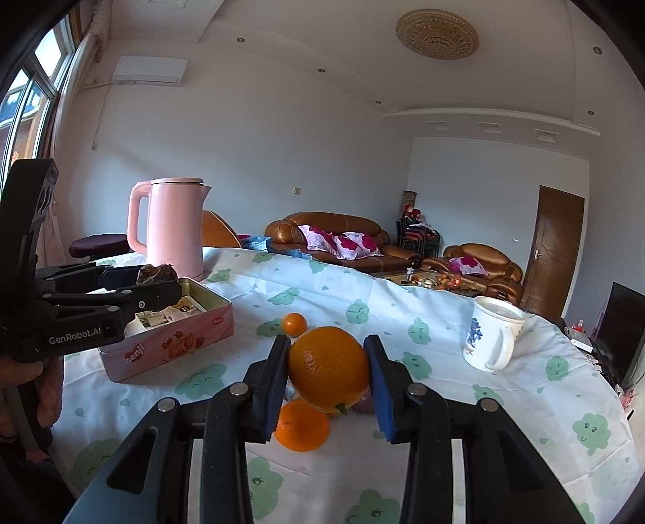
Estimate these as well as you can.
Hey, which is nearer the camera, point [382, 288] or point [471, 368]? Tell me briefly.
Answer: That's point [471, 368].
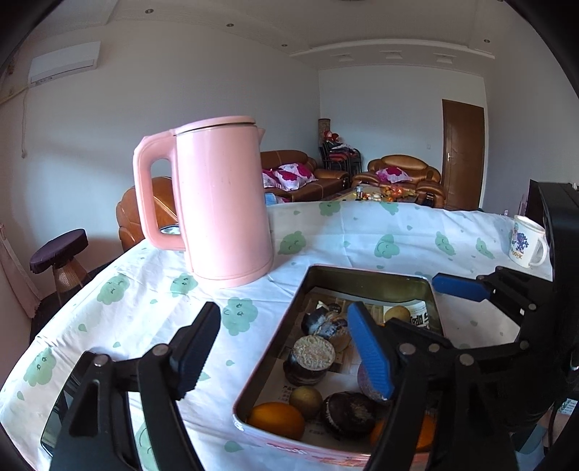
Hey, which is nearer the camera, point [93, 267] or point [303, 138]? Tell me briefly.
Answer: That's point [93, 267].
